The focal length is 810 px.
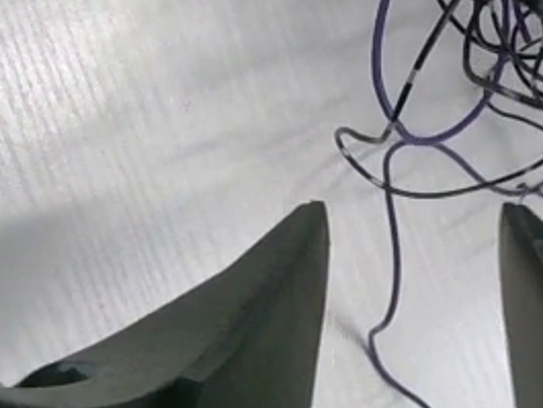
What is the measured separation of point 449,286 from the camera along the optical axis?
0.254 m

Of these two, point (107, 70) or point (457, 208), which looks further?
point (457, 208)

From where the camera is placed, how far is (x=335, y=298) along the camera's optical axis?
0.231 metres

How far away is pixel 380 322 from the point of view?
0.241 metres

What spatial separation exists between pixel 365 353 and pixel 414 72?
0.281 feet

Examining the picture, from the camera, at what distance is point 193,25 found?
203mm

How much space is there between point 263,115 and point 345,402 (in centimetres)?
8.7

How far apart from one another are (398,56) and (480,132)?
0.042 metres

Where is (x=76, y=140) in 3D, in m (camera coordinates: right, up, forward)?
(-0.045, 0.015, 0.191)

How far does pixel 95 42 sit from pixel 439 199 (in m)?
0.116

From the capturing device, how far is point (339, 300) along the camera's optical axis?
0.761 ft

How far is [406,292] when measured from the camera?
245 mm

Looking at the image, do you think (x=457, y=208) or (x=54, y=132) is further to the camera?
(x=457, y=208)

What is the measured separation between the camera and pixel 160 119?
0.659 feet

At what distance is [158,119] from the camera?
0.658 feet

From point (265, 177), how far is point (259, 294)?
11.8 cm

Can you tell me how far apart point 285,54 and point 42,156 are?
68 mm

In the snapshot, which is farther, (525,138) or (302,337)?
(525,138)

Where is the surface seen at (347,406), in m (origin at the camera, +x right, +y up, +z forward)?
(0.022, -0.059, 0.237)

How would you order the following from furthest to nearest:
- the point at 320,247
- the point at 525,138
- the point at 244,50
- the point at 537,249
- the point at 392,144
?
the point at 525,138
the point at 392,144
the point at 244,50
the point at 320,247
the point at 537,249

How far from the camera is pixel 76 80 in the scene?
7.49 inches

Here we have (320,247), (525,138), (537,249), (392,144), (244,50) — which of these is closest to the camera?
(537,249)

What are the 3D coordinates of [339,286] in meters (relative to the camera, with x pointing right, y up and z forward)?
(0.019, -0.023, 0.231)
